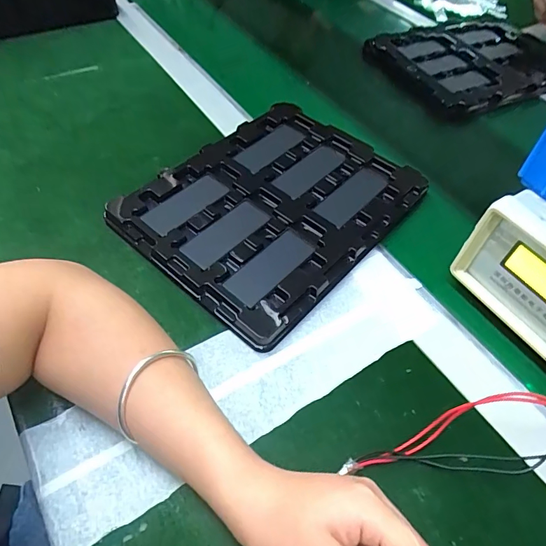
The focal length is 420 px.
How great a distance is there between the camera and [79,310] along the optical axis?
283 mm

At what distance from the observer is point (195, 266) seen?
37.8cm

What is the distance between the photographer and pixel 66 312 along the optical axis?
28.0 cm

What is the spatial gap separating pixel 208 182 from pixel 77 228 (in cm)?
13.9

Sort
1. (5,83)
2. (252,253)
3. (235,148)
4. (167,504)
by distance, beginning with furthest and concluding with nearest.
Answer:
(5,83), (235,148), (252,253), (167,504)

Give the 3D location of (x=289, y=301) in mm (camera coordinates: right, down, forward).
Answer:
(14, 25, 366)

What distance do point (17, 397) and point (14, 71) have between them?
1.599 feet

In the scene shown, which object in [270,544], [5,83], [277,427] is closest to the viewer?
[270,544]

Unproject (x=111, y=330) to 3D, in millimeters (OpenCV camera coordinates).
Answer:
(-109, 39, 280)

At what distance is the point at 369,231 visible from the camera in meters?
0.422

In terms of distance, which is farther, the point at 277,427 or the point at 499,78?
the point at 499,78

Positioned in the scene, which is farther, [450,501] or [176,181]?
[176,181]

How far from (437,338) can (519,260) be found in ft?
0.301

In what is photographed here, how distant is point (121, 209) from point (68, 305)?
6.12 inches

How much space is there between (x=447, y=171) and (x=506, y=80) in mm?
151

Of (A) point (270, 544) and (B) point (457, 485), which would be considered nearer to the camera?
(A) point (270, 544)

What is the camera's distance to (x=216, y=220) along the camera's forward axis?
416 mm

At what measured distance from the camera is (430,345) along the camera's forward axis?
362 mm

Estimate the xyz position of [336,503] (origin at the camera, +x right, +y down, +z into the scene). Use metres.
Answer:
(0.033, 0.120, 0.218)

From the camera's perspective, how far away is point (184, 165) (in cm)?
45.8

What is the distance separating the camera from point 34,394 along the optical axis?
0.311m

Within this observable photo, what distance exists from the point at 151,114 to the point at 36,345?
401mm

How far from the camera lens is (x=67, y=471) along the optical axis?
0.283 meters
